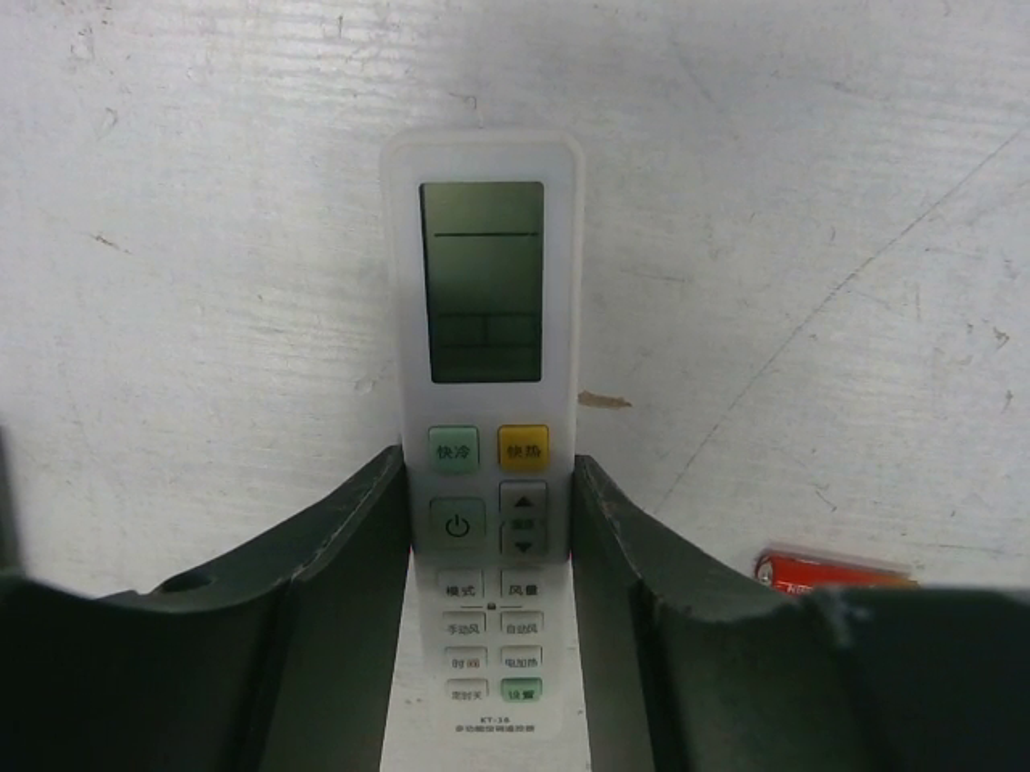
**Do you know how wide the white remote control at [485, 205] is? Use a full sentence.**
The white remote control at [485, 205] has a width of 3.3 cm.

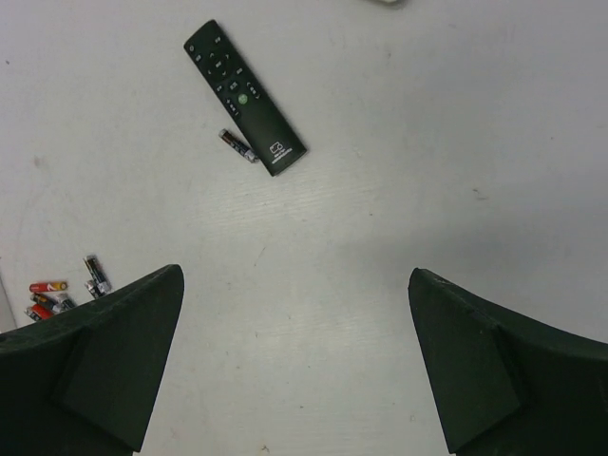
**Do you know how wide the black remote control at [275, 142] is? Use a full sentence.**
The black remote control at [275, 142] has a width of 3.9 cm.

